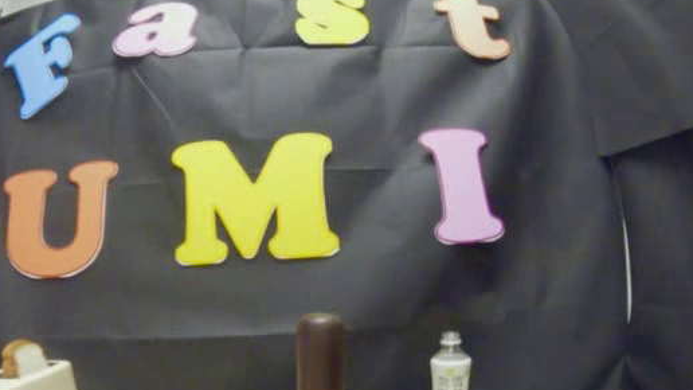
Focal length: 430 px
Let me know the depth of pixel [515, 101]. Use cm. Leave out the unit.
102
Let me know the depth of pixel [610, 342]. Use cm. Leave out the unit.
87
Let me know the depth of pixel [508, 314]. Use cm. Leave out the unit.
88
